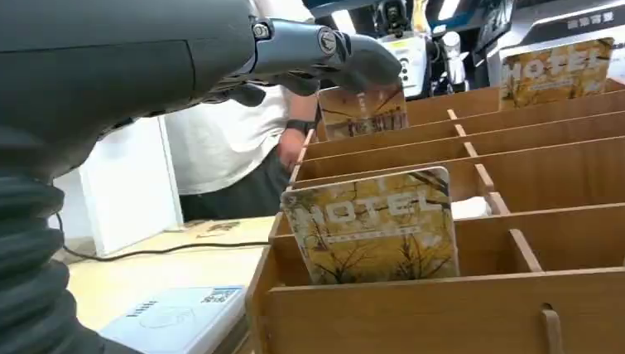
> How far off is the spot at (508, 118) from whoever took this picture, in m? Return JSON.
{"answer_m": 0.226}
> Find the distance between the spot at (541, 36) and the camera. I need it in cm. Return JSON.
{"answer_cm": 759.5}
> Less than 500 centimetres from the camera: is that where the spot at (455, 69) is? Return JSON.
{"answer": true}
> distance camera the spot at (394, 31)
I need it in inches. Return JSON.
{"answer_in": 85.2}
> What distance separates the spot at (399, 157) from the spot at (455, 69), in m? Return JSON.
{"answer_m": 2.157}
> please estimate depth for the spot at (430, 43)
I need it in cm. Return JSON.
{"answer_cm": 212.4}
